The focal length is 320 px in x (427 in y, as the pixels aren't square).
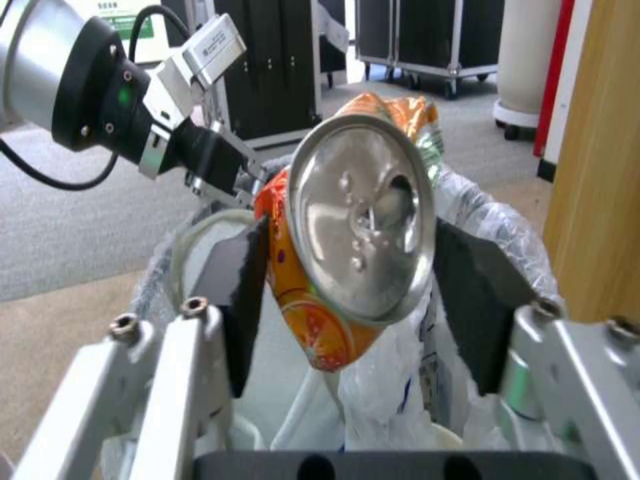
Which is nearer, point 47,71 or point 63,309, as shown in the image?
point 47,71

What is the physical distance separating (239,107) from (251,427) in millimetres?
1322

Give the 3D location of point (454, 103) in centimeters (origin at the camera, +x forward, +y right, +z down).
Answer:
(218.9, 91.3, -70.7)

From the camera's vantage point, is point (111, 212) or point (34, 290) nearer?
point (34, 290)

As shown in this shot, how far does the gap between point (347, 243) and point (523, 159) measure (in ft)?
4.796

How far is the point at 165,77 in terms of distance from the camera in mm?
206

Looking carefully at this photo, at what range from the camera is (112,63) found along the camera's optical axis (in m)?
0.191

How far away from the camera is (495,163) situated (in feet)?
4.173

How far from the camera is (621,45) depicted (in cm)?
30.4

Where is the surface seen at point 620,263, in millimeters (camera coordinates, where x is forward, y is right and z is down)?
(417, 392, 22)

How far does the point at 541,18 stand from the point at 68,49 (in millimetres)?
1641

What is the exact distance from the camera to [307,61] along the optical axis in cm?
142.2

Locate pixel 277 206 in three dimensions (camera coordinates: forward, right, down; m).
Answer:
(0.112, -0.015, -0.009)

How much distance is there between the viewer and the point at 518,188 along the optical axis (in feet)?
3.549

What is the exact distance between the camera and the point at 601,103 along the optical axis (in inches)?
12.67

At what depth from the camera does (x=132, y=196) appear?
49.75 inches

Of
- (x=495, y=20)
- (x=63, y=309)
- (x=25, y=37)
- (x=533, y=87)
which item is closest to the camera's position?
(x=25, y=37)

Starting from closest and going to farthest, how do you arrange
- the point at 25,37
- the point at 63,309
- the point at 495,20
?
1. the point at 25,37
2. the point at 63,309
3. the point at 495,20

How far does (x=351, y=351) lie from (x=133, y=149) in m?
0.176

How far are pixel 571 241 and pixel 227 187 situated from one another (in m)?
0.395

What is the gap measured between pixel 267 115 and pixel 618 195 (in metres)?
1.278

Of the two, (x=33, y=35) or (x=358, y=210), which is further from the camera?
(x=33, y=35)

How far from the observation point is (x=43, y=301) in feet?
2.603
